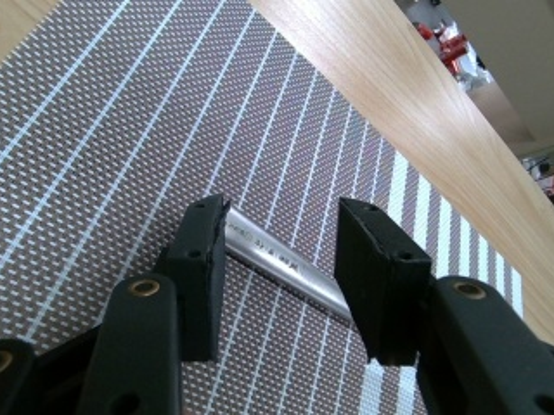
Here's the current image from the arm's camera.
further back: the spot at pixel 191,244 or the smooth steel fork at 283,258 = The smooth steel fork at 283,258
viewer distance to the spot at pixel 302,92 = 16.6 cm
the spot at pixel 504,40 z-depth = 137.0 cm
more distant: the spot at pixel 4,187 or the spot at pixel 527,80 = The spot at pixel 527,80
